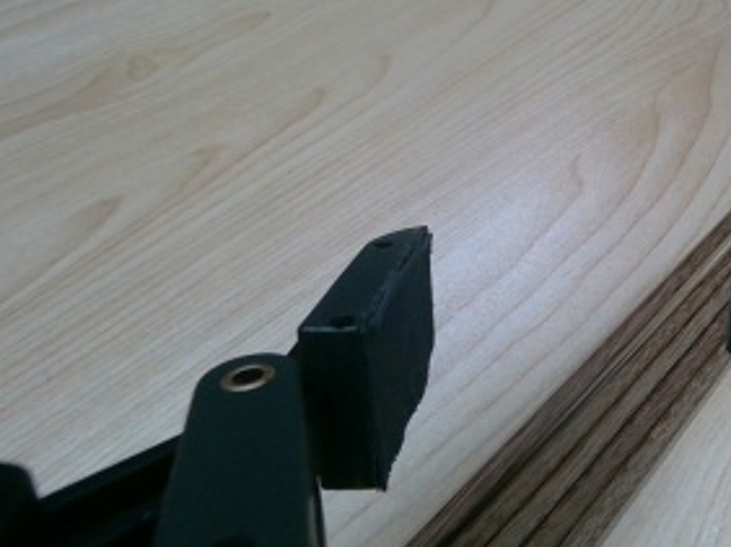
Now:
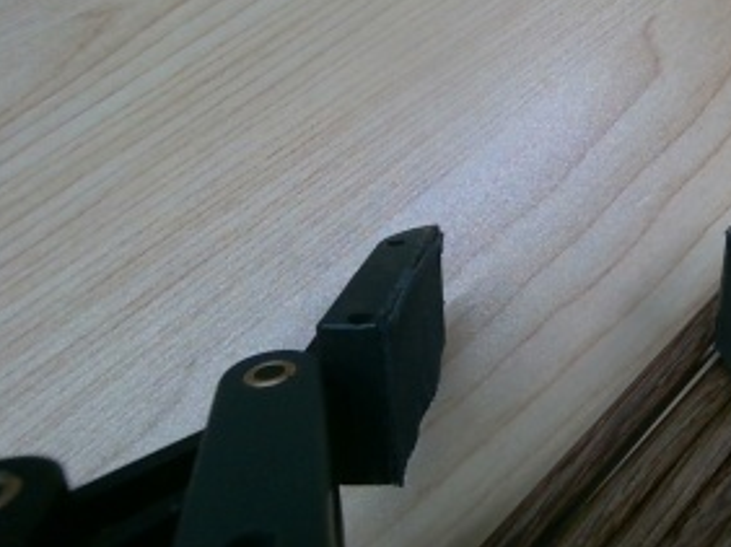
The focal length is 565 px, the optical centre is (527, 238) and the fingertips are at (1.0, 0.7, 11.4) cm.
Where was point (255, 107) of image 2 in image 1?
[313, 212]
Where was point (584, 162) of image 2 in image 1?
[532, 249]
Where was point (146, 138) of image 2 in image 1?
[241, 233]
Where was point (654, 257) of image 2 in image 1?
[577, 310]
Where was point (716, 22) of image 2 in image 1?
[620, 159]
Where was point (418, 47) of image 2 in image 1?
[422, 175]
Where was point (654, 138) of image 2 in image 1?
[578, 234]
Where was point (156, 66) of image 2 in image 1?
[246, 185]
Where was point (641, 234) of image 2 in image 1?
[569, 295]
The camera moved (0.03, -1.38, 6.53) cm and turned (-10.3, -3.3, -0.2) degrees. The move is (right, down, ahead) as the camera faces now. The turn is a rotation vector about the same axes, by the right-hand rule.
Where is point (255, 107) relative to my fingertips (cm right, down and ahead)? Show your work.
Match in image 1: (313, 212)
Lens distortion: small
Corrected for the turn = (313, 212) rotated by (10.3, 3.3, 0.2) degrees = (345, 109)
Disparity in x = 345 - 255 = 90 px
Pixels from centre = 345 - 527 = -182 px
Depth = (focal length · move right - pixels from centre · move ahead) / disparity = (565 · 0.03 - (-182) · 6.53) / 90 = (16.95 - (-1188.46)) / 90 = 1205.41 / 90 = 13.4 cm
Right of the camera = (x - centre x) · depth / focal length = (255 - 527) · 13.4 / 565 = -6.5 cm
Down from the camera = (y - centre y) · depth / focal length = (107 - 238) · 13.4 / 565 = -3.1 cm
From the fingertips = (right, down, depth) - fingertips = (-6.5, -3.1, 13.4) - (1.0, 0.7, 11.4) = (-7.5, -3.8, 2.0) cm
Would the fingertips close on that exact spot? no
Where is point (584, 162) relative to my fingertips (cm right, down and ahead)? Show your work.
Match in image 1: (532, 249)
Lens distortion: small
Corrected for the turn = (532, 249) rotated by (10.3, 3.3, 0.2) degrees = (565, 147)
Disparity in x = 565 - 584 = -19 px
Pixels from centre = 565 - 527 = 38 px
Depth = (focal length · move right - pixels from centre · move ahead) / disparity = (565 · 0.03 - 38 · 6.53) / (-19) = (16.95 - 248.14) / (-19) = -231.19 / (-19) = 12.2 cm
Right of the camera = (x - centre x) · depth / focal length = (584 - 527) · 12.2 / 565 = 1.2 cm
Down from the camera = (y - centre y) · depth / focal length = (162 - 238) · 12.2 / 565 = -1.6 cm
From the fingertips = (right, down, depth) - fingertips = (1.2, -1.6, 12.2) - (1.0, 0.7, 11.4) = (0.2, -2.3, 0.8) cm
Would the fingertips close on that exact spot? no
